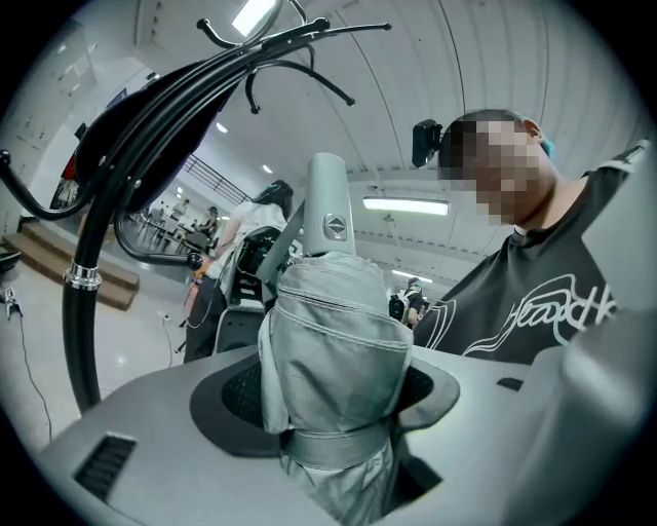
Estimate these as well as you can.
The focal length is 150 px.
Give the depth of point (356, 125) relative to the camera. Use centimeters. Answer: 157.1 cm
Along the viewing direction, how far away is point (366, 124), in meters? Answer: 1.507 m
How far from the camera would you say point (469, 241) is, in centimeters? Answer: 251.9 cm
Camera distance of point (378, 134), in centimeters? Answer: 157.1 cm
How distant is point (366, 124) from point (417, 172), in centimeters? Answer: 93.0 cm
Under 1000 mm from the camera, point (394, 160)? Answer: no
